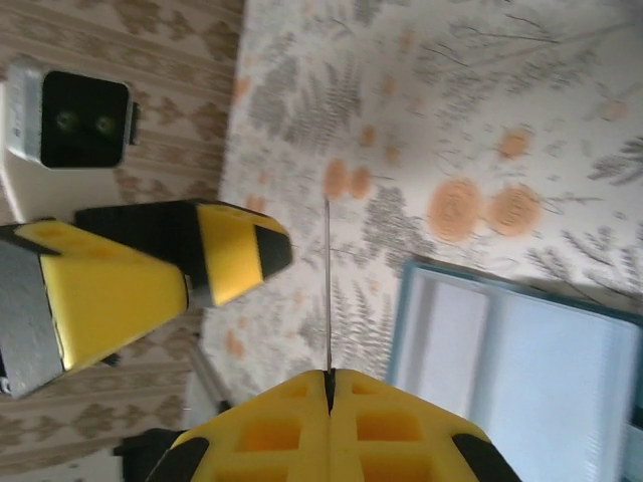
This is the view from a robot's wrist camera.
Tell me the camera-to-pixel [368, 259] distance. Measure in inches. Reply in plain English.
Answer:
Pixel [368, 259] sits about 12.6 inches away.
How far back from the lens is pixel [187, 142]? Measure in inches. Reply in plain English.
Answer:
Somewhere near 27.4 inches.
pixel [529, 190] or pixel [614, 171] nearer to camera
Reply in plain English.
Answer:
Pixel [614, 171] is nearer.
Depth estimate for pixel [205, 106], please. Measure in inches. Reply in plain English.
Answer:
Looks like 27.6 inches.
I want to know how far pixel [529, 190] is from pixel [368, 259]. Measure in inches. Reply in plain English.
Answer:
About 5.6 inches, straight-line.
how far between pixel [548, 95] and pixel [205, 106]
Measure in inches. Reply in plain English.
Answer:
approx 24.4 inches
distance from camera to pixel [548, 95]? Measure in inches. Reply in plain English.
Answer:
8.0 inches or so.
